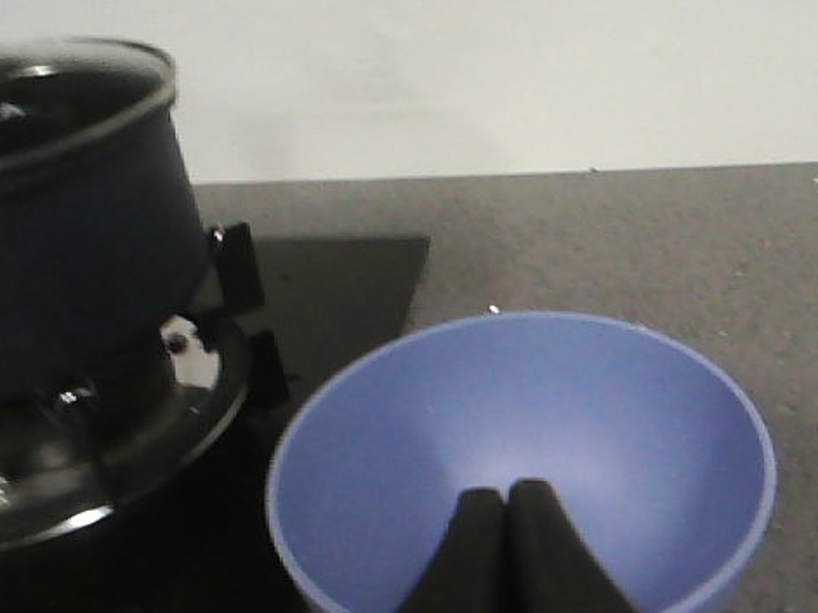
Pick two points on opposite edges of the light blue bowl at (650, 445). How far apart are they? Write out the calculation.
Real size ≈ 14.6 cm
Edges: (270, 481), (775, 484)
Apparent size = √((775 − 270)² + (484 − 481)²) = 505 px
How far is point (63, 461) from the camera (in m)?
0.347
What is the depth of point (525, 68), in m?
0.573
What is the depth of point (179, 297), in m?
0.349
